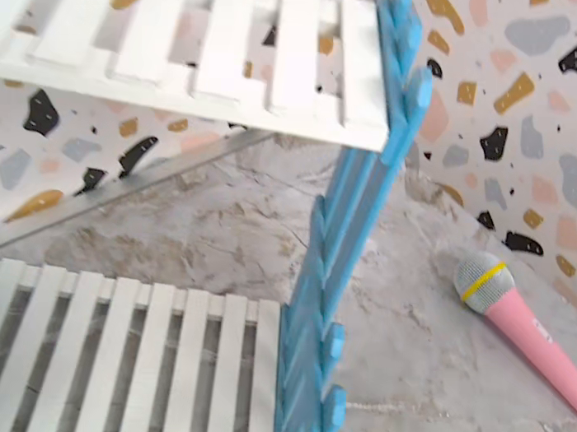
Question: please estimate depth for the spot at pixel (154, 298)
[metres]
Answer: Around 0.474 m.

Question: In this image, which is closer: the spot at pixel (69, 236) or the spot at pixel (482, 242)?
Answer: Closer: the spot at pixel (69, 236)

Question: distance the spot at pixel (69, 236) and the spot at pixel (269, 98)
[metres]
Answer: Straight line: 0.342 m.

